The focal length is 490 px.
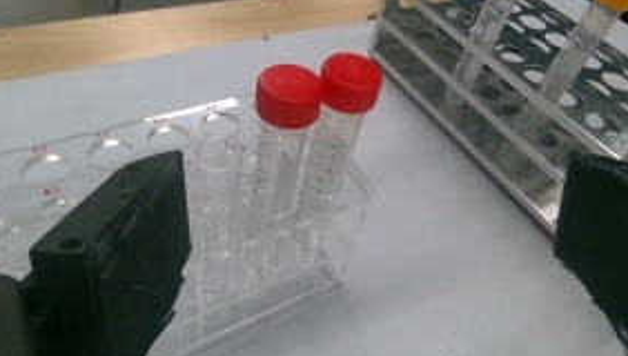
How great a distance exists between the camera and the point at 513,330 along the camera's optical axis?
24.6 centimetres

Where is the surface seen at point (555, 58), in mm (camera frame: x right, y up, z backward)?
(145, 72, -286)

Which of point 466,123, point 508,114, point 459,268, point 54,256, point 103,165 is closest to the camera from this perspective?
point 54,256

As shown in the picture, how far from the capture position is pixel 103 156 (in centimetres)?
19.7

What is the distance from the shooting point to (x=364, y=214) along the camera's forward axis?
0.207 meters

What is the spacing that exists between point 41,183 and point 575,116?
0.837 feet

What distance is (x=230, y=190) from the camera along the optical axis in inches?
7.59

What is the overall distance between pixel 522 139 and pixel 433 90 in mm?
84

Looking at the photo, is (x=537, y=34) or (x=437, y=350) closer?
(x=437, y=350)

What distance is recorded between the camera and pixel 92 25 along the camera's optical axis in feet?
1.358

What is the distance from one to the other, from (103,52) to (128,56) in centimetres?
2.0

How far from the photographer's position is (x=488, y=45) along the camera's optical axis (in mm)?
296

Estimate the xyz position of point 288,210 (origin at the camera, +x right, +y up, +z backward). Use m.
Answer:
(-0.010, -0.013, -0.189)

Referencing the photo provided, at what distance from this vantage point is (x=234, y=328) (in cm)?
22.7

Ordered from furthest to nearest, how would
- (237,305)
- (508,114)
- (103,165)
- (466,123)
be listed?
(466,123), (508,114), (237,305), (103,165)

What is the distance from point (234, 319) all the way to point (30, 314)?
0.171 metres

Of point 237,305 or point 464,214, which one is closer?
point 237,305

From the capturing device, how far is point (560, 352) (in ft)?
0.793

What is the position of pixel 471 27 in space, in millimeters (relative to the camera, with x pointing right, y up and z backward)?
(102, 98, -311)

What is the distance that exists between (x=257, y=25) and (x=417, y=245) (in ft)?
0.907

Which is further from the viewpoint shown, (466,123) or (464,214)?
(466,123)

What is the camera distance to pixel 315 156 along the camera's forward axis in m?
0.184
